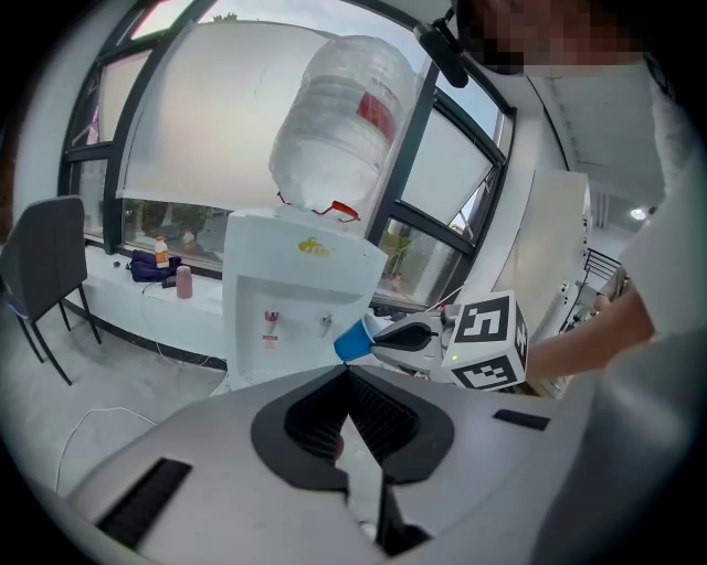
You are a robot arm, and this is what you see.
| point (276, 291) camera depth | 12.3 inches |
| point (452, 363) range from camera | 5.0 inches |
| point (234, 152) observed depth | 23.7 inches |
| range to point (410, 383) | 3.2 inches |
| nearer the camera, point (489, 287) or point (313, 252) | Point (313, 252) |
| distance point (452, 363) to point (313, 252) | 9.6 inches |
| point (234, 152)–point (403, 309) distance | 57.6 inches |
